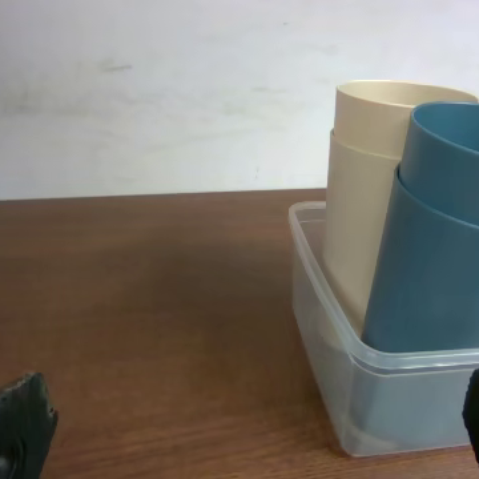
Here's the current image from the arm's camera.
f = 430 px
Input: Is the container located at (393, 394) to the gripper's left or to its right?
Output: To line up with the container located at (393, 394), the gripper must shift right.
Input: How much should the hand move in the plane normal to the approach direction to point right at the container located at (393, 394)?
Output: To center the container located at (393, 394) on the tool axis, the gripper moves 2.8 in right and 4.2 in down.
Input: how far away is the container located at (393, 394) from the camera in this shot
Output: The camera is separated from the container located at (393, 394) by 9.3 in.
